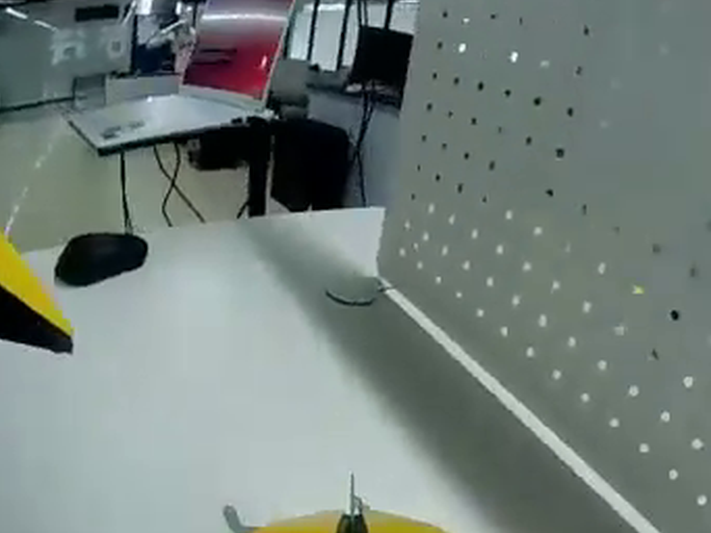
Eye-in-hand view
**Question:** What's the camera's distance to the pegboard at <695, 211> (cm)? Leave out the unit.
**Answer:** 17.0

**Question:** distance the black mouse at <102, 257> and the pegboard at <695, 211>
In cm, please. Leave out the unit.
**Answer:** 46.3

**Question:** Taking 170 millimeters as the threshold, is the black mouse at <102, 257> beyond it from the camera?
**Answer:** yep

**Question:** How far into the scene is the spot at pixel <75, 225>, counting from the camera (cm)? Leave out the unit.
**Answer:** 230.6

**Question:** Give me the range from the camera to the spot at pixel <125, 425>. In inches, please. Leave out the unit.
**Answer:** 9.3

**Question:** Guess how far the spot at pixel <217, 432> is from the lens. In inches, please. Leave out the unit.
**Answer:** 9.7

